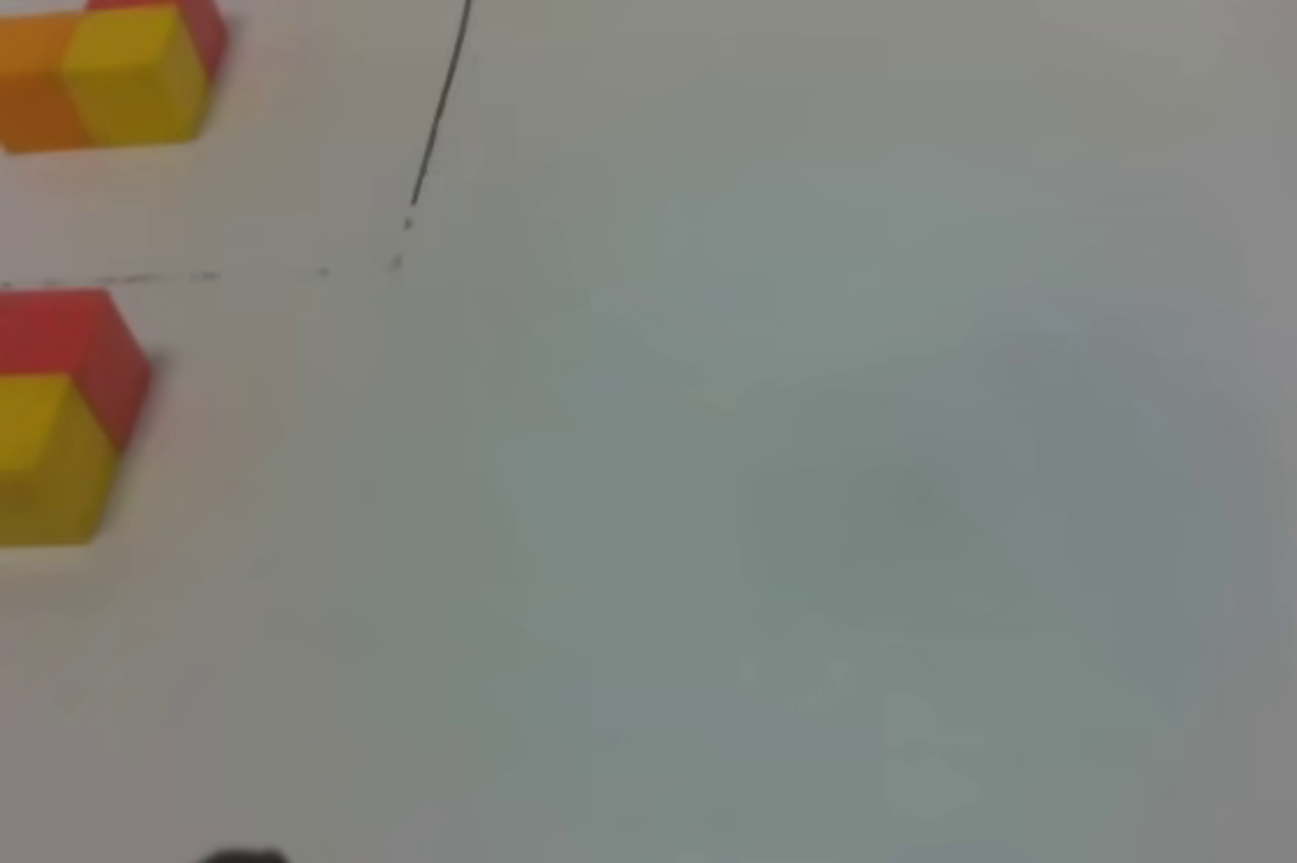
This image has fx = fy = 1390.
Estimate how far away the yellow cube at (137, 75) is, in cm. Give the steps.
Physical span ≈ 5.1 cm
Edge pixels: (66, 82), (202, 69)
Apparent span = √((202 - 66)² + (82 - 69)²) = 137 px
Depth = focal length × physical span / apparent span = 1390 × 5.1 / 137 = 51.7 cm
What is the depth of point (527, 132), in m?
0.55
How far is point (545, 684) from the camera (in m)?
0.40
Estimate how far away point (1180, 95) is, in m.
0.53
